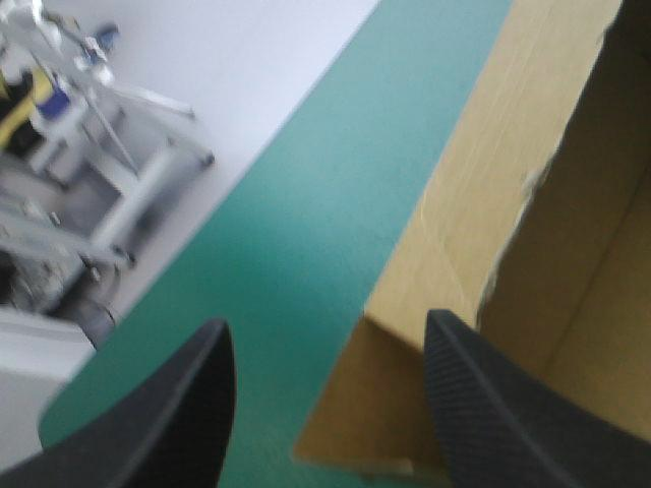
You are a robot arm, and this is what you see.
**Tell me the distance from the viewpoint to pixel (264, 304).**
Approximately 0.56 m

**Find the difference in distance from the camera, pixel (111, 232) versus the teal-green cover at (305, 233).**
Approximately 1.46 m

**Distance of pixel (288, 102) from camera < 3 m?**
Yes

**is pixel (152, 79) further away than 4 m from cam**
No

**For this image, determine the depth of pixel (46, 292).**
Approximately 2.17 m

